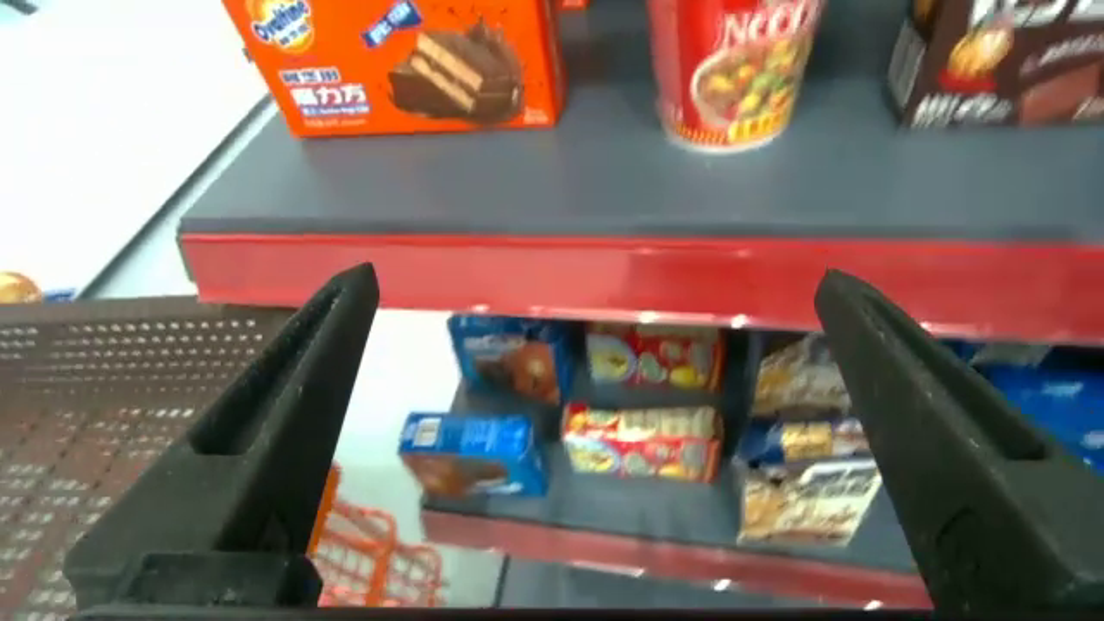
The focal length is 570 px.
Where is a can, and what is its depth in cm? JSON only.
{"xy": [730, 43], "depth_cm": 23.9}
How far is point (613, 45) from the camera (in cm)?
39.0
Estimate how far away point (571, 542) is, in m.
0.61
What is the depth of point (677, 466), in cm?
59.7
